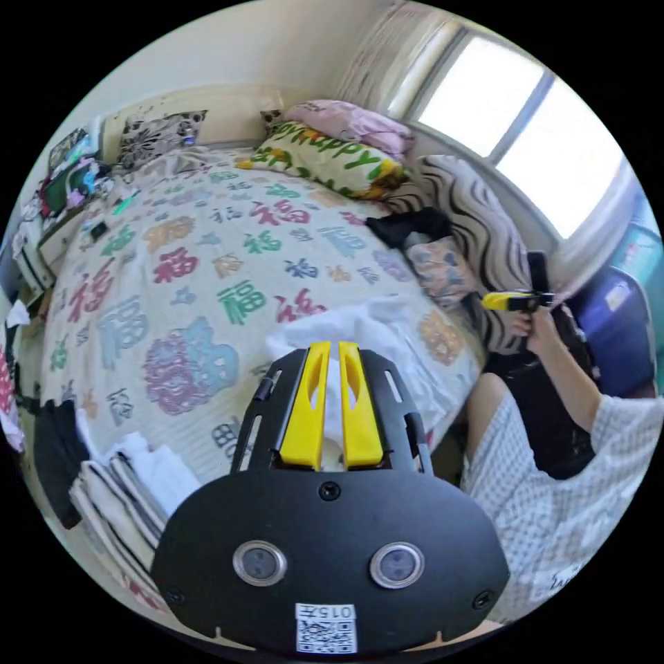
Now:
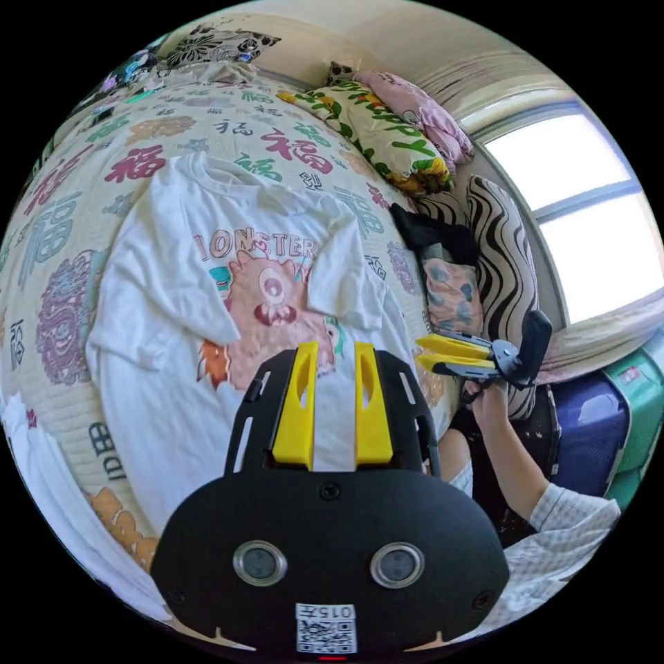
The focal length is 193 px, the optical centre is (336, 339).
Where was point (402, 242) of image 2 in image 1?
[384, 245]
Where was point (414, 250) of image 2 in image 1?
[397, 247]
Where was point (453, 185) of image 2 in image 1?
[409, 172]
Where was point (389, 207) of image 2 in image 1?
[364, 222]
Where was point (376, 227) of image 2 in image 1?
[359, 245]
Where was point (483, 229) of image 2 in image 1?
[444, 202]
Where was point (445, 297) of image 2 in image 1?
[433, 272]
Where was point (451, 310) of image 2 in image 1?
[442, 280]
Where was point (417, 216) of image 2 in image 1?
[389, 217]
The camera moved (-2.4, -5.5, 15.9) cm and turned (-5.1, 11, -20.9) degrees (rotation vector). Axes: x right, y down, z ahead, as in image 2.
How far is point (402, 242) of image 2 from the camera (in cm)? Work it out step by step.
Same point in image 1: (384, 245)
Lens distortion: too large to triangulate
Depth by eye ≈ 57.6 cm
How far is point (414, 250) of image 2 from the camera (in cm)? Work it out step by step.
Same point in image 1: (397, 247)
Lens distortion: too large to triangulate
Depth by eye ≈ 61.8 cm
